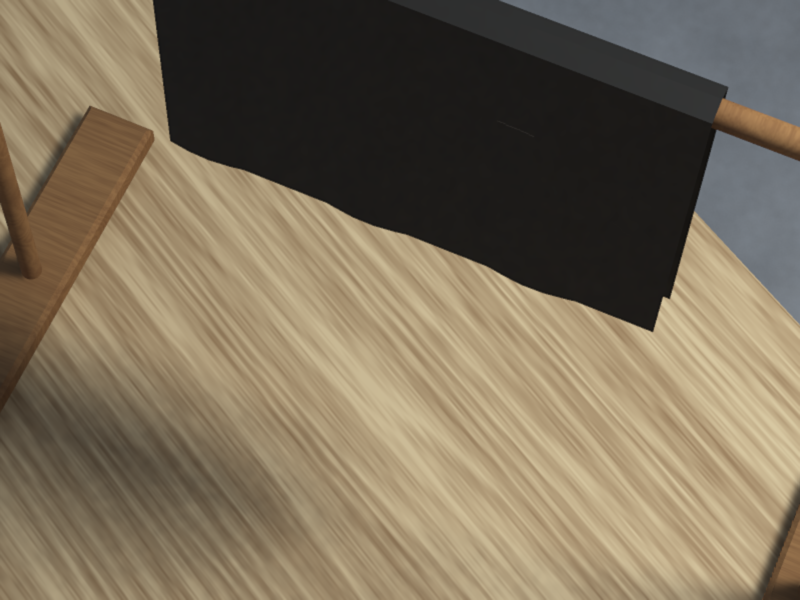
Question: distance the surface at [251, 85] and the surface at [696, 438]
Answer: 30 cm.

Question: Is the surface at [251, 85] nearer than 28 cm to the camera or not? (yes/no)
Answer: No.

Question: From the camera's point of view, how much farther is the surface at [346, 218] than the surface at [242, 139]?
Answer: 23 cm.

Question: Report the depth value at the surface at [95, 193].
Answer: 93 cm.

